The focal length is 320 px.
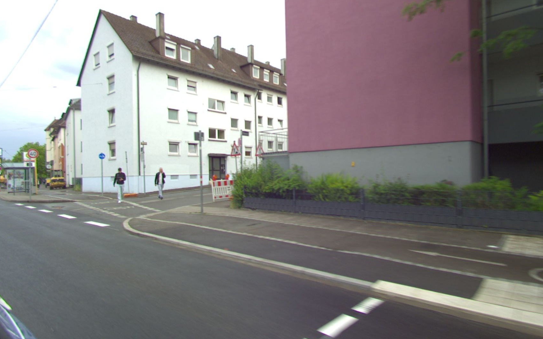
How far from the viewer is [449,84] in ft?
28.9

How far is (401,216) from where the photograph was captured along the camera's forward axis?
344 inches

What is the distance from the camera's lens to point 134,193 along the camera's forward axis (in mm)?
21598

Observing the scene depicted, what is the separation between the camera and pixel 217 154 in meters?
28.9

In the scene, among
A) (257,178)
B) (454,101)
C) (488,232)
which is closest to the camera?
(488,232)

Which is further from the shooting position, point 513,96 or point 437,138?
point 513,96

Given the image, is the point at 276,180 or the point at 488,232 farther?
the point at 276,180

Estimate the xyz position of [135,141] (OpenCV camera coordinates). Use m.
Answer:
(-10.03, -1.99, 23.49)

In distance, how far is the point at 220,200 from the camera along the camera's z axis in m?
16.7

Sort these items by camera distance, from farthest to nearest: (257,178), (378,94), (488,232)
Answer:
(257,178), (378,94), (488,232)

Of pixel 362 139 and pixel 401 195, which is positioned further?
pixel 362 139

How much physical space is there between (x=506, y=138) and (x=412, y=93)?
3046mm

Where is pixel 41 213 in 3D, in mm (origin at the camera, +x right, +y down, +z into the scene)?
(-9605, 1771, 13284)

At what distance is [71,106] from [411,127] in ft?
142

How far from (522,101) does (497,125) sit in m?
1.64

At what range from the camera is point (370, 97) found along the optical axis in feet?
33.6

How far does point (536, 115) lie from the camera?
9.00 metres

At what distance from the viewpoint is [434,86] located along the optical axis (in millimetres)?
9017

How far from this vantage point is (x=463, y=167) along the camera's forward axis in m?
8.60

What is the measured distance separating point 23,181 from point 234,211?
94.8ft

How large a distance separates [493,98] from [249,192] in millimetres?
9290

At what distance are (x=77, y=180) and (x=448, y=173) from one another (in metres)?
38.2

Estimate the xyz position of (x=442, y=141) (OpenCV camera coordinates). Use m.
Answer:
(4.75, -0.75, 8.90)
